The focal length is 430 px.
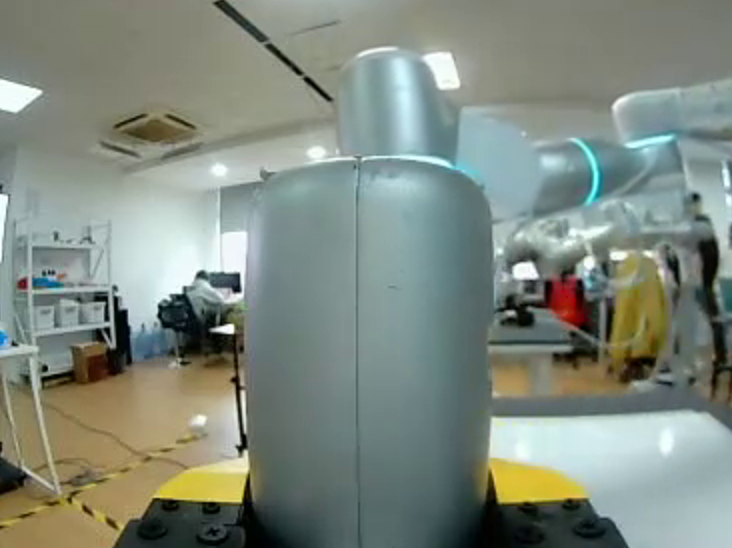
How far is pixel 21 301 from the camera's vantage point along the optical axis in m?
3.360

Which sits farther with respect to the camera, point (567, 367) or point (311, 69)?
point (567, 367)

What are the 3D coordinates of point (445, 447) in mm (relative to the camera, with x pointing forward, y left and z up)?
(73, -15, -32)

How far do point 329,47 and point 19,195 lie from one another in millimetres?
3671

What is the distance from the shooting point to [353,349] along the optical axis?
2.87 inches

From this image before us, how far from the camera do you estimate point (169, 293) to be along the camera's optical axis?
17.405ft

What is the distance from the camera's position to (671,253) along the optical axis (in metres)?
1.678

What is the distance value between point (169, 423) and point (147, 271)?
2930 millimetres

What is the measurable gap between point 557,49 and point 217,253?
5.178 meters

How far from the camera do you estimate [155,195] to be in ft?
16.882

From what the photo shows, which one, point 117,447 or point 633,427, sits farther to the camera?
point 117,447

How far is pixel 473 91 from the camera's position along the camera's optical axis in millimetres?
3443

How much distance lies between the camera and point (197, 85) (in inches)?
119.30

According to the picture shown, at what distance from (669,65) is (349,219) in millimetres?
3767

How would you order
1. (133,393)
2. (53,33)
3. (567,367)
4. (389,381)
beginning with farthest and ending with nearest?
(567,367)
(133,393)
(53,33)
(389,381)

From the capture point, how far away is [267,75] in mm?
3045

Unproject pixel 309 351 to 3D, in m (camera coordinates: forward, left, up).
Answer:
(0.074, 0.010, -0.014)

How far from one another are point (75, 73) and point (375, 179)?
356.2 centimetres

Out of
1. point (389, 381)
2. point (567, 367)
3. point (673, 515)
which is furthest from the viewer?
point (567, 367)

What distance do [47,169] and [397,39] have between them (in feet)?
13.227

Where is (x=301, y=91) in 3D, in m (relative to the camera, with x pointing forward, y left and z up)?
(3.391, 0.566, 1.579)

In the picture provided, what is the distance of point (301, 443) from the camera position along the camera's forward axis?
0.073 metres

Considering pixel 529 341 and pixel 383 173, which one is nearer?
pixel 383 173
